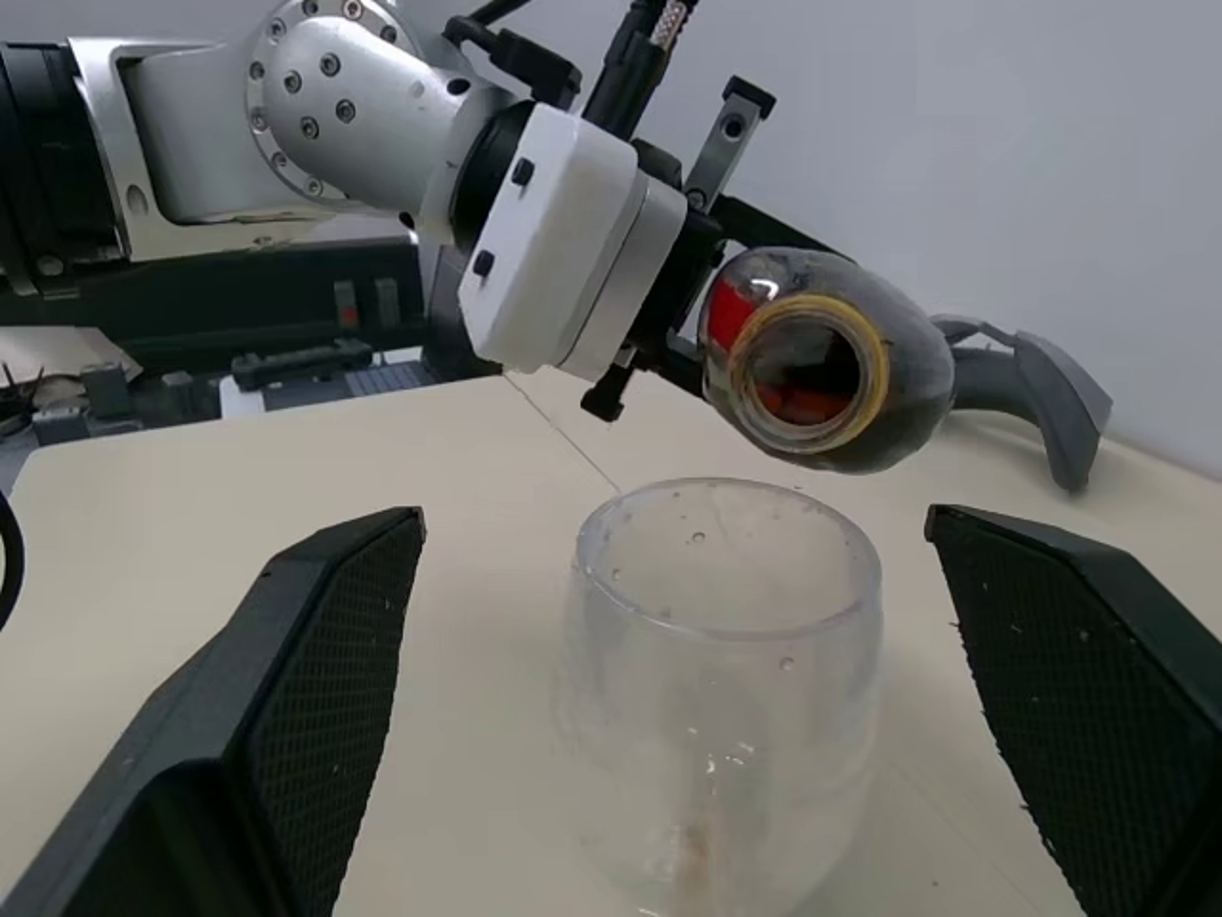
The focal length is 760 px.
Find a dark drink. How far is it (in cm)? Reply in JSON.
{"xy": [856, 425], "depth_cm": 14.3}
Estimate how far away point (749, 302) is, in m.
0.159
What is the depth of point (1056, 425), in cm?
51.2
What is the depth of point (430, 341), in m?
1.004
